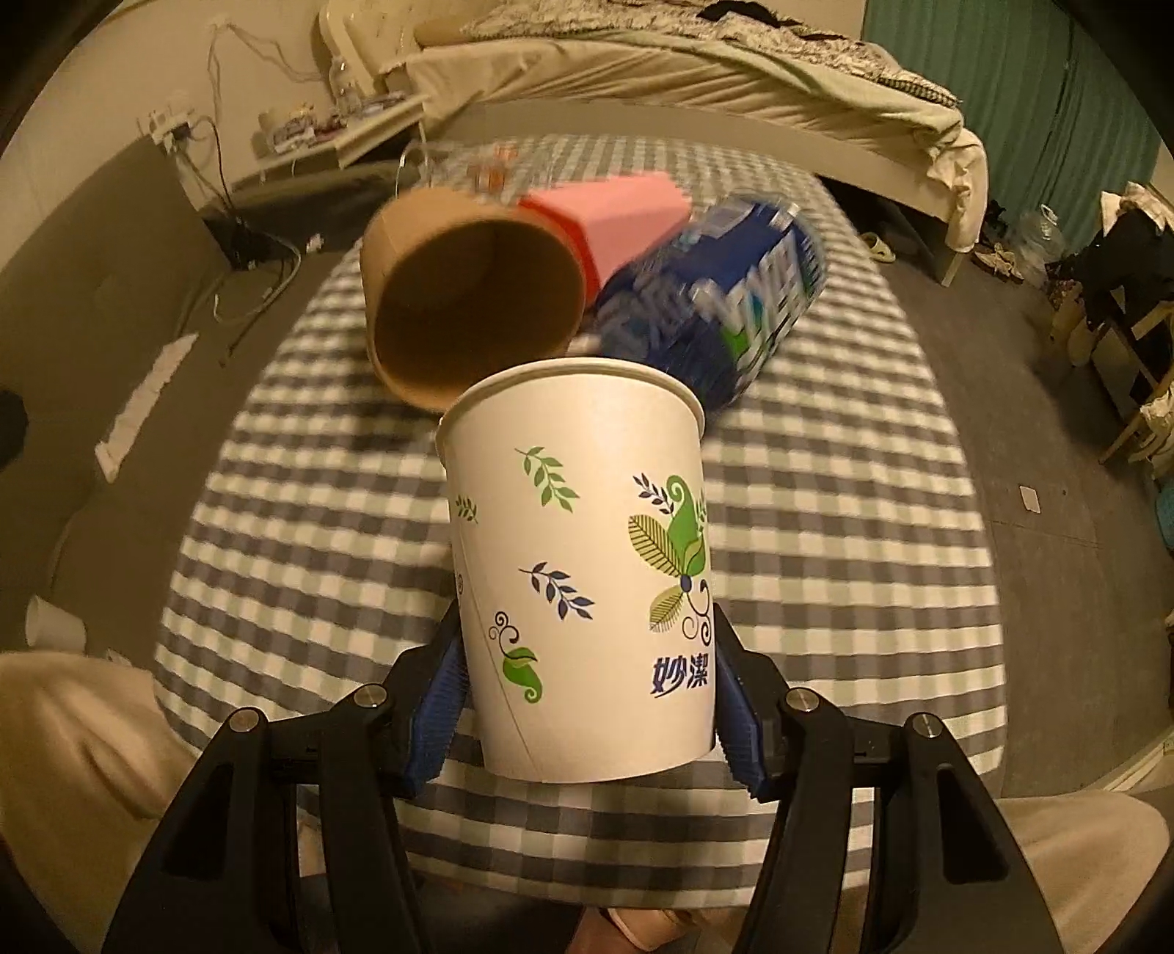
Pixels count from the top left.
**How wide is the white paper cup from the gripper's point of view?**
Approx. 53 mm.

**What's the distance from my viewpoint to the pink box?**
Approx. 181 mm.

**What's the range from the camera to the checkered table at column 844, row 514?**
Approx. 163 mm.

